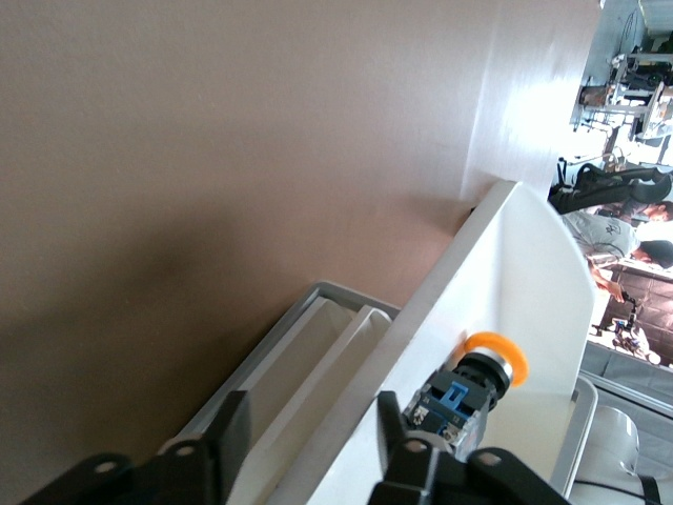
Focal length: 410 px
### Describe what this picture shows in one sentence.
Black gripper fingers are held over a white container with an orange-capped, black-bodied part in it, next to a plain brownish surface, with people and equipment in the background.

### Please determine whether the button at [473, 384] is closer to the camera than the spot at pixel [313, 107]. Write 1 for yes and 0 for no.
1

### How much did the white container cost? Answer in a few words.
Can't tell from the photo.

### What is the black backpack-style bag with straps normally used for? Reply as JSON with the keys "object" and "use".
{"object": "bag", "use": "carrying belongings"}

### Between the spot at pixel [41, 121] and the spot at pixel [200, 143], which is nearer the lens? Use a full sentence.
The nearer to the camera, of the spot at pixel [200, 143] and the spot at pixel [41, 121], is the spot at pixel [41, 121].

